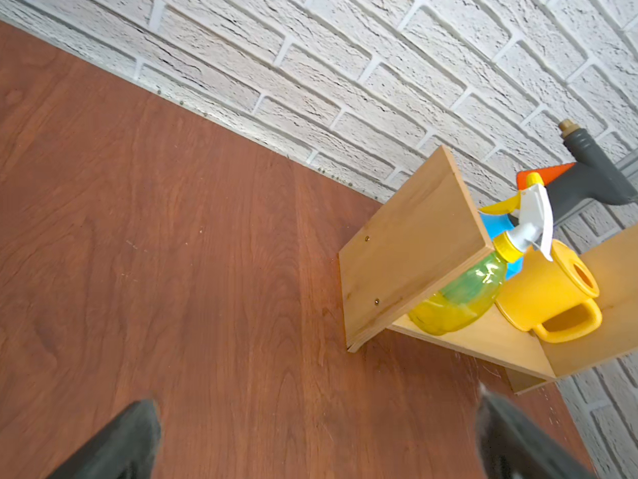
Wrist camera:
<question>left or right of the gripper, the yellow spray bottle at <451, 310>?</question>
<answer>right</answer>
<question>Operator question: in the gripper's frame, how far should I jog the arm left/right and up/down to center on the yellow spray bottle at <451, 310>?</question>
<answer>150 mm to the right, 177 mm down</answer>
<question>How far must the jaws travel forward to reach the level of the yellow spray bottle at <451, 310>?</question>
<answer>241 mm</answer>
